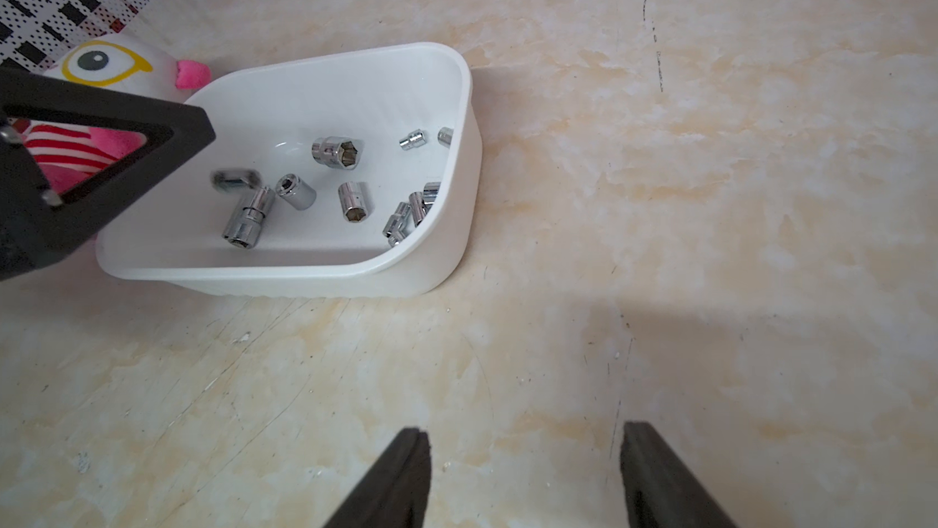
The slim chrome socket at x=297, y=193 is to the right of the end effector, true? Answer yes or no.
=> no
